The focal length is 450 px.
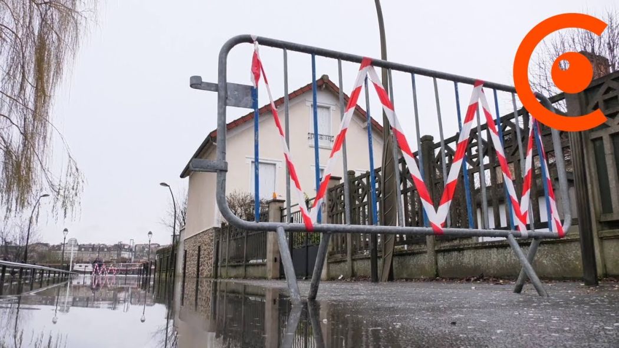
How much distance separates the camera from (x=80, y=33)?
7531 mm

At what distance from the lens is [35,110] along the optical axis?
6738 millimetres

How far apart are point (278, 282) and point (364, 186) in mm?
2537

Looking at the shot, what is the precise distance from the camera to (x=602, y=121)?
4395 mm

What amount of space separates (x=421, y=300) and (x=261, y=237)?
11.4 m

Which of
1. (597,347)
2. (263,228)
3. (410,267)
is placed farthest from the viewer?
(410,267)

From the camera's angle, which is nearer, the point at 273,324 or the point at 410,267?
the point at 273,324

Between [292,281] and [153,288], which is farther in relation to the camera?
[153,288]

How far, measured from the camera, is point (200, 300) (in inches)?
169

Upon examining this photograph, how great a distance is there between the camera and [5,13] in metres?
6.77

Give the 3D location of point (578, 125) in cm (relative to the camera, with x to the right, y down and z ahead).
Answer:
(262, -47, 440)

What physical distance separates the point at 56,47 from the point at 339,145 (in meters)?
6.25

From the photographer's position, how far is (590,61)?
486 cm

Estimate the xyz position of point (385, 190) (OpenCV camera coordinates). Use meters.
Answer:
(1.15, 0.25, 6.78)

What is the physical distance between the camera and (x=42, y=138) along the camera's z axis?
680 centimetres

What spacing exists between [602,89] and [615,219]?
1272mm

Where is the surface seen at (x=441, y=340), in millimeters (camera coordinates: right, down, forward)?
(420, 528, 1431)

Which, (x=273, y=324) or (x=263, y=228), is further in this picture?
(x=263, y=228)

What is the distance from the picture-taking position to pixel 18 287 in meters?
6.48

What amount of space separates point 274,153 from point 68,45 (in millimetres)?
13255

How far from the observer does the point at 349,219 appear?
9.60 feet

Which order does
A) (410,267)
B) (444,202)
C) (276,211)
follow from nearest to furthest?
(444,202), (410,267), (276,211)

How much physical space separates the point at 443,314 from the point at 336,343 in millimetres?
952
